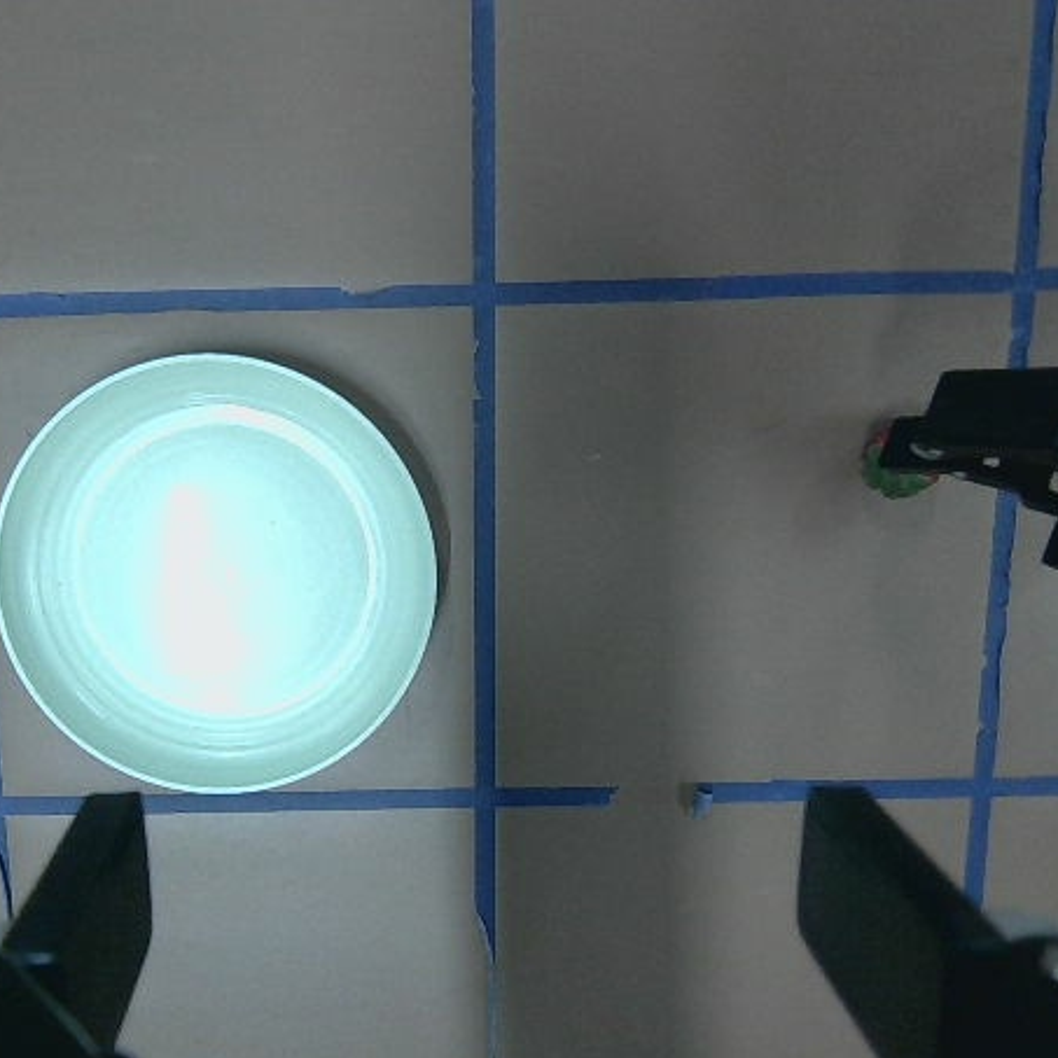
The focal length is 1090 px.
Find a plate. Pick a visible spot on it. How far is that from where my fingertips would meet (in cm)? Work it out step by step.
Where the fingertips would meet: at (473, 819), depth ≈ 15.9 cm
Plate: at (218, 564), depth ≈ 49.9 cm
Forward = object depth - fingertip depth = 49.9 - 15.9 = 34.0 cm
Right of the fingertips ≈ -9.2 cm
Down from the fingertips ≈ -3.4 cm
Total distance = √(forward² + right² + down²) = √(34.0² + (-9.2)² + (-3.4)²) = 35.4 cm
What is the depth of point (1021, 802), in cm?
52.5
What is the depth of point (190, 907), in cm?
53.8
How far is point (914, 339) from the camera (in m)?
0.485
